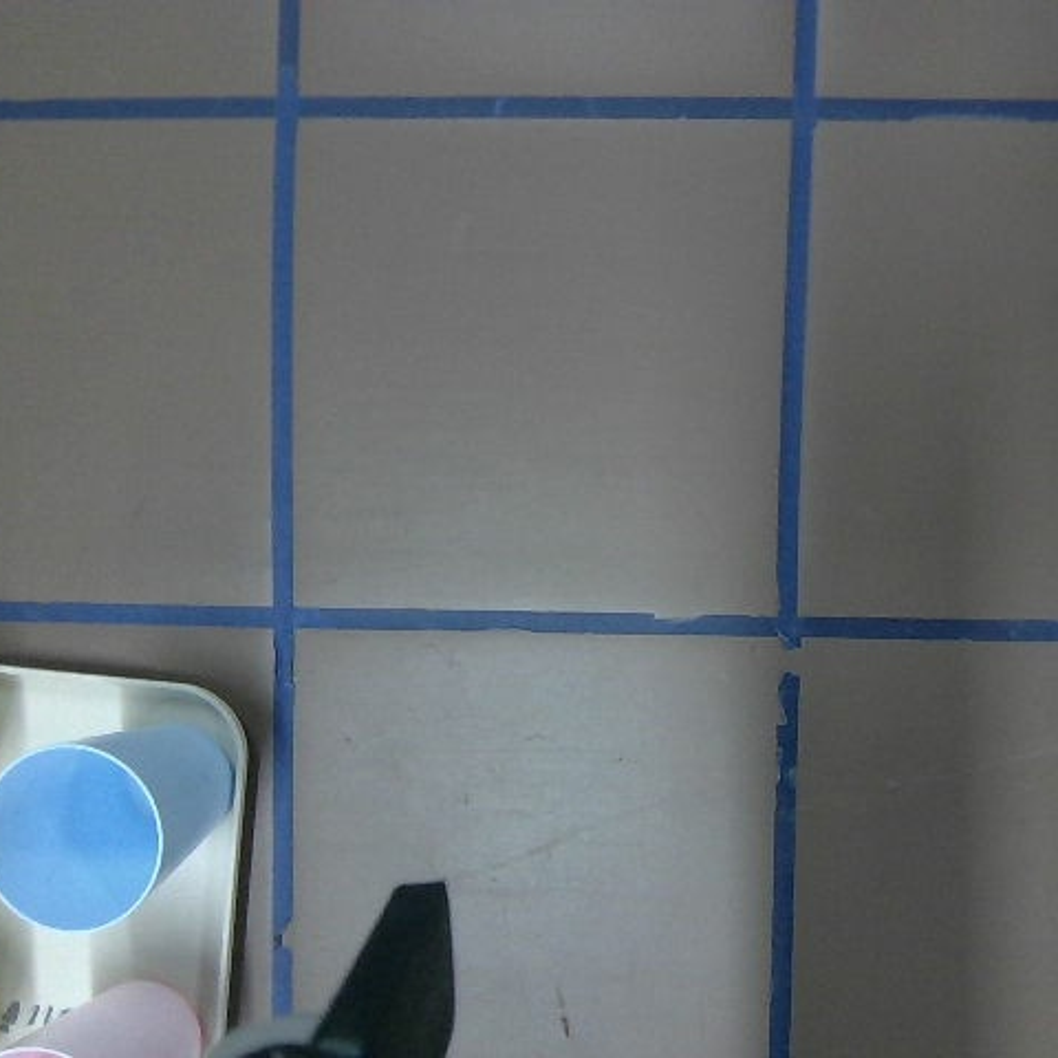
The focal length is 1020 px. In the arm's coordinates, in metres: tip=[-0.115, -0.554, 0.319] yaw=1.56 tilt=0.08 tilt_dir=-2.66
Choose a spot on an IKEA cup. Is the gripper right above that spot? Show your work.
IKEA cup: at (91, 821)
Where the gripper would land: (731, 631)
Error right in the image ≈ -0.288 m
Error up in the image ≈ -0.080 m
Image right, in the arm's axes = (cos(yaw), sin(yaw)) = (cos(1.56), sin(1.56)) = (0.011, 1.000)
Image up, in the arm's axes = (-sin(yaw), cos(yaw)) = (-1.000, 0.011)
Move = error right × image right + error up × image up = -0.288 × (0.011, 1.000) + (-0.080) × (-1.000, 0.011) = (0.077, -0.289) m
Goal = tip + move = (-0.115, -0.554) + (0.077, -0.289) = (-0.038, -0.843) m
Length of the move = √(0.077² + (-0.289)²) = 0.299 m
Lined up (within 0.02 m)? 0.299 ≥ 0.02, so no
